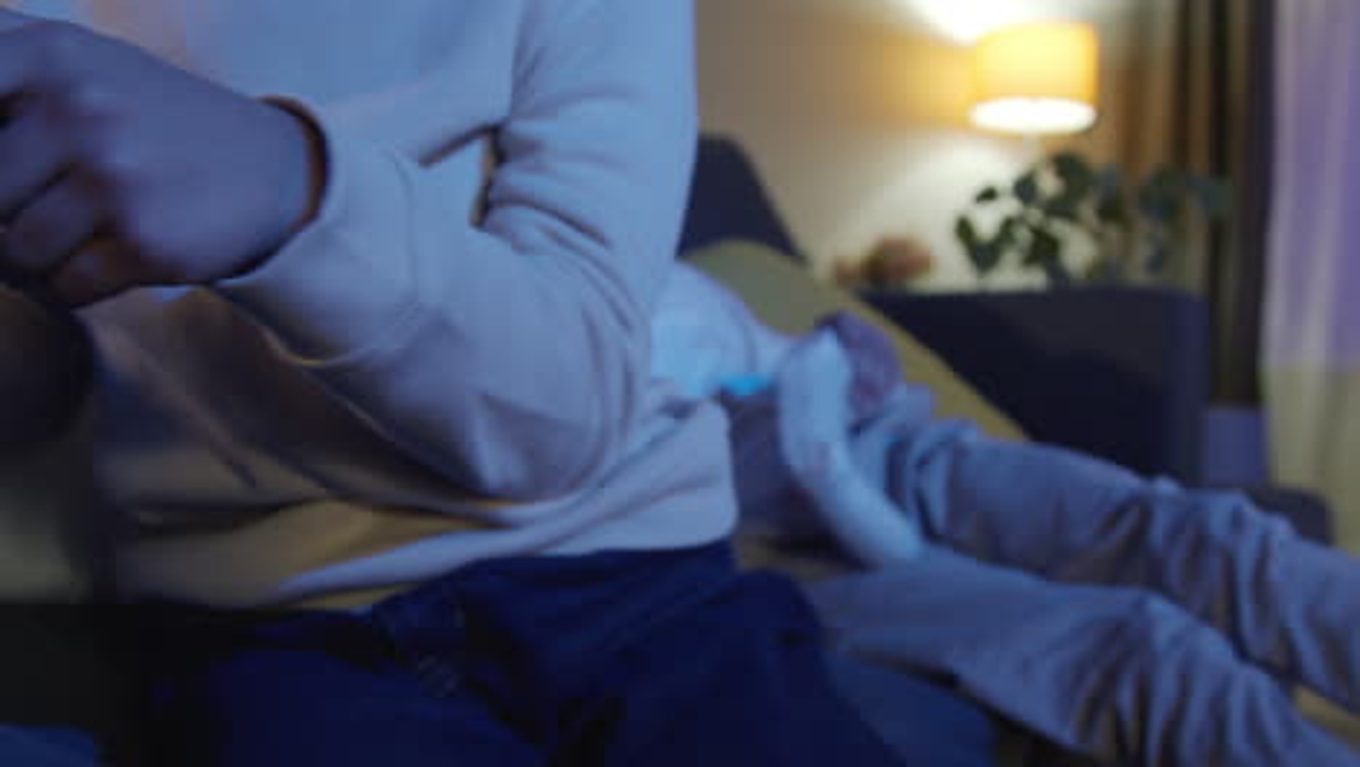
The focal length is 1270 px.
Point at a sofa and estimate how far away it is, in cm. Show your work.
Position in the image: (1030, 344)
Edges: (693, 187), (1326, 506)
Span in the image = √((1326 − 693)² + (506 − 187)²) = 709 px
True span ≈ 97.9 cm
Distance = focal length × true span ÷ span in the image = 1270 × 97.9 ÷ 709 = 175.4 cm
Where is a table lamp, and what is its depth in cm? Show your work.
Position in the image: (1035, 79)
Edges: (974, 97), (1097, 62)
Span in the image = √((1097 − 974)² + (97 − 62)²) = 128 px
True span ≈ 26.5 cm
Distance = focal length × true span ÷ span in the image = 1270 × 26.5 ÷ 128 = 262.9 cm
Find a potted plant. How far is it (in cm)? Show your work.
Position in the image: (1088, 222)
Edges: (954, 233), (1227, 207)
Span in the image = √((1227 − 954)² + (233 − 207)²) = 274 px
True span ≈ 55.1 cm
Distance = focal length × true span ÷ span in the image = 1270 × 55.1 ÷ 274 = 255.4 cm
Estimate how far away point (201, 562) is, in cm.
97.0
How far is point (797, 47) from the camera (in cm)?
268.5
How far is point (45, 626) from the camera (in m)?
0.984
